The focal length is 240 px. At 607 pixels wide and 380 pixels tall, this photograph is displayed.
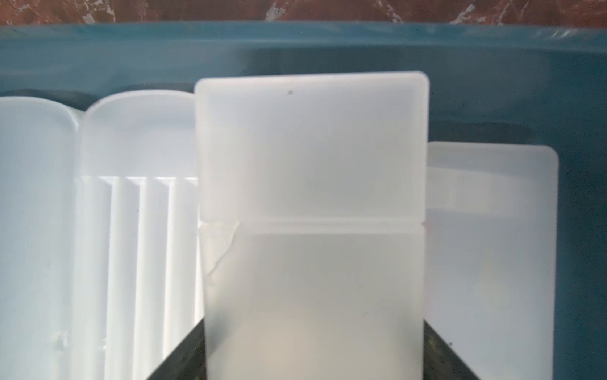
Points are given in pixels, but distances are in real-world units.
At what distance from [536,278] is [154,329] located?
0.599 ft

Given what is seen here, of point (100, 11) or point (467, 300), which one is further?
point (100, 11)

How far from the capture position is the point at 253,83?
0.230 feet

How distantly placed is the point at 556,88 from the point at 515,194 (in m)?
0.05

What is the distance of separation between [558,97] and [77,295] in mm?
225

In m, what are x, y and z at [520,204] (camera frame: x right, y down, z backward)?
(0.108, 0.007, -0.117)

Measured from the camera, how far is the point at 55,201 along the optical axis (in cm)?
12.1

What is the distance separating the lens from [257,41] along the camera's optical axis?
8.9 centimetres

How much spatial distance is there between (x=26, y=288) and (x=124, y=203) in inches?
2.49

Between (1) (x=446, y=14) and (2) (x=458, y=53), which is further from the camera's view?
(1) (x=446, y=14)

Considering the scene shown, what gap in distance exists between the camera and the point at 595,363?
112 millimetres

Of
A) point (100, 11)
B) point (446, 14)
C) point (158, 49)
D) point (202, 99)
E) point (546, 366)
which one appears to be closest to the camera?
point (202, 99)

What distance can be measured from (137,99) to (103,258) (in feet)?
0.23

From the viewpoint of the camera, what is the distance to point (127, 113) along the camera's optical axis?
114mm

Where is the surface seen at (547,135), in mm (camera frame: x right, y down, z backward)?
(117, -24, -113)

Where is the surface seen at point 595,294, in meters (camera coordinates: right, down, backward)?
(0.138, 0.046, -0.112)

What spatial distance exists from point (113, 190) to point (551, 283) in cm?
21.4

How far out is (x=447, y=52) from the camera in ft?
0.27

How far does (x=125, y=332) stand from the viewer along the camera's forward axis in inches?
4.57

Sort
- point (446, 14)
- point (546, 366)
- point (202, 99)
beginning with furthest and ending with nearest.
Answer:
point (446, 14)
point (546, 366)
point (202, 99)

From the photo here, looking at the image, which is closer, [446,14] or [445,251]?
[445,251]

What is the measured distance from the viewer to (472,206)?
0.392 ft

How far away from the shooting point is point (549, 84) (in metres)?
0.09
